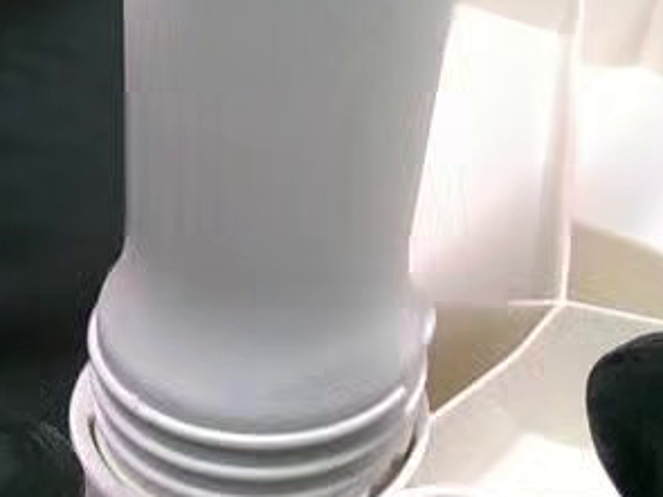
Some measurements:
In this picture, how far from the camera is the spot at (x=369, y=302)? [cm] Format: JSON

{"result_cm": 10.5}

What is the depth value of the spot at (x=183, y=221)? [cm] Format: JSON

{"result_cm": 9.7}

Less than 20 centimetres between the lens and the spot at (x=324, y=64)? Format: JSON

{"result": true}

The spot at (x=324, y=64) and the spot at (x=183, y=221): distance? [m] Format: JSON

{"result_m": 0.023}

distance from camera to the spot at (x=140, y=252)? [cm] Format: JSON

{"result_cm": 10.4}

